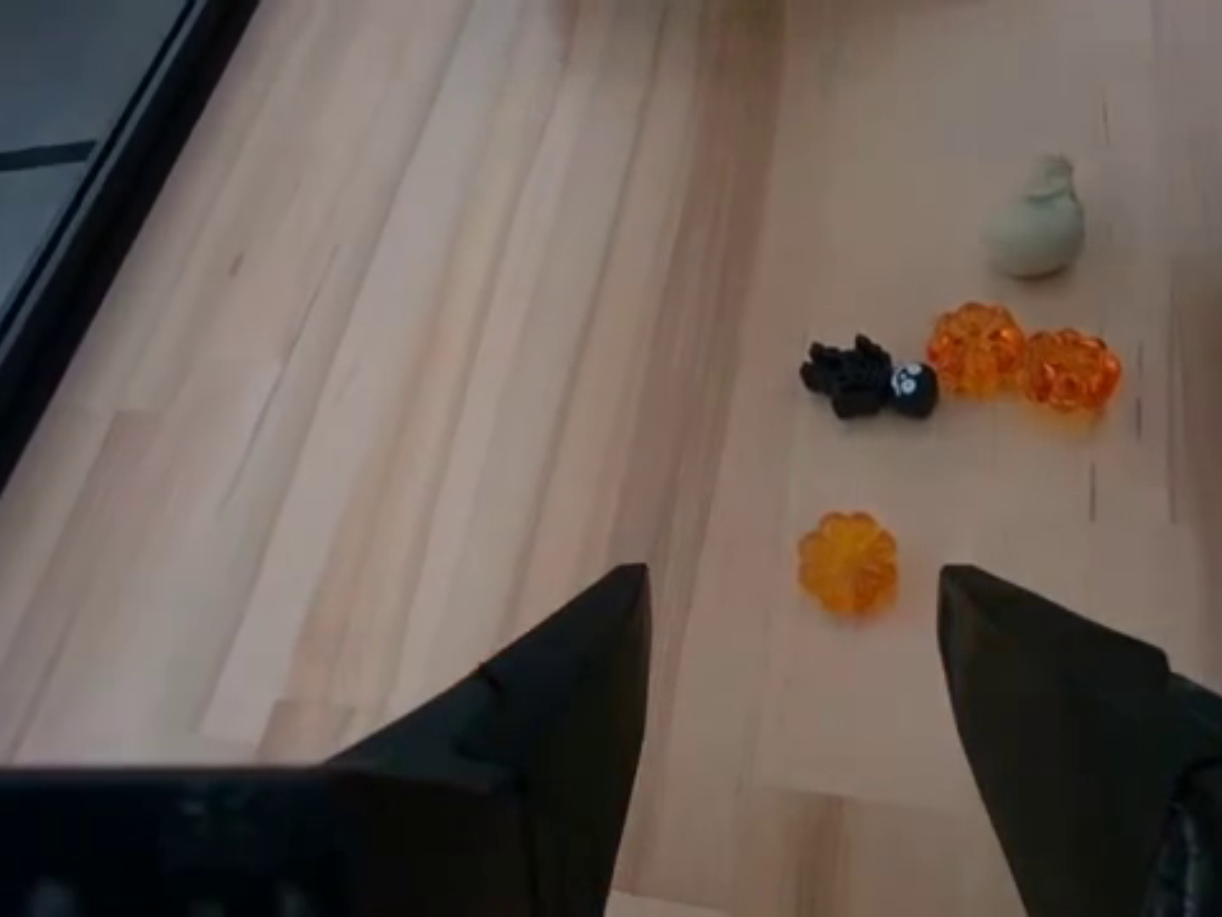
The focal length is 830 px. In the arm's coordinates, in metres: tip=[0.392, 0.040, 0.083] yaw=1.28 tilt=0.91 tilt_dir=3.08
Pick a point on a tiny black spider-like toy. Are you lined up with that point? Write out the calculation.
Tiny black spider-like toy: pixel (869, 383)
Where the gripper would land if it went straight down: (893, 739)
Offset right in the image ~ 0.004 m
Offset up in the image ~ 0.082 m
Image right, in the arm's axes = (cos(yaw), sin(yaw)) = (cos(1.28), sin(1.28)) = (0.287, 0.958)
Image up, in the arm's axes = (-sin(yaw), cos(yaw)) = (-0.958, 0.287)
Move = offset right * image right + offset up * image up = 0.004 * (0.287, 0.958) + 0.082 * (-0.958, 0.287) = (-0.077, 0.027) m
New position = tip + move = (0.392, 0.040) + (-0.077, 0.027) = (0.315, 0.067) m
Distance to move = sqrt((-0.077)**2 + 0.027**2) = 0.082 m
Lined up (within 0.02 m)? 0.082 >= 0.02, so no
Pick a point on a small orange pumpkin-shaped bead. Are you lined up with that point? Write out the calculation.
Small orange pumpkin-shaped bead: pixel (849, 561)
Where the gripper would land if it went straight down: (893, 739)
Offset right in the image ~ -0.005 m
Offset up in the image ~ 0.036 m
Image right, in the arm's axes = (cos(yaw), sin(yaw)) = (cos(1.28), sin(1.28)) = (0.287, 0.958)
Image up, in the arm's axes = (-sin(yaw), cos(yaw)) = (-0.958, 0.287)
Move = offset right * image right + offset up * image up = -0.005 * (0.287, 0.958) + 0.036 * (-0.958, 0.287) = (-0.036, 0.006) m
New position = tip + move = (0.392, 0.040) + (-0.036, 0.006) = (0.356, 0.046) m
Distance to move = sqrt((-0.036)**2 + 0.006**2) = 0.036 m
Lined up (within 0.02 m)? 0.036 >= 0.02, so no
